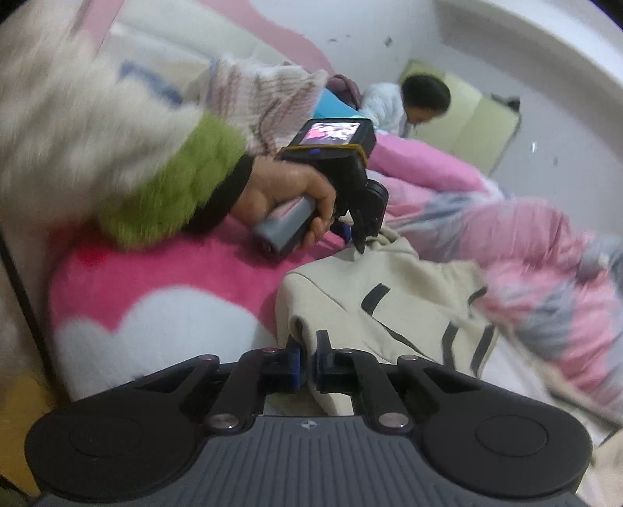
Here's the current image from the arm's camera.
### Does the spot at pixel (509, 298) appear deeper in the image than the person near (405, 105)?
No

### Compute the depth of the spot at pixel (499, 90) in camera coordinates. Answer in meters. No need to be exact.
The spot at pixel (499, 90) sits 1.86 meters from the camera.

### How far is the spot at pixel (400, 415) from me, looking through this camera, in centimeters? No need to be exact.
The spot at pixel (400, 415) appears at a camera distance of 6 centimeters.

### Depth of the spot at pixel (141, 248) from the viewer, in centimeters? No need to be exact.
The distance between the lens and the spot at pixel (141, 248) is 18 centimeters.

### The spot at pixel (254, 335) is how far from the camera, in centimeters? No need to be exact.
The estimated depth of the spot at pixel (254, 335) from the camera is 18 centimeters.

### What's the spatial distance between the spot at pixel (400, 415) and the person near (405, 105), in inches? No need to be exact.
The distance of the spot at pixel (400, 415) from the person near (405, 105) is about 49 inches.

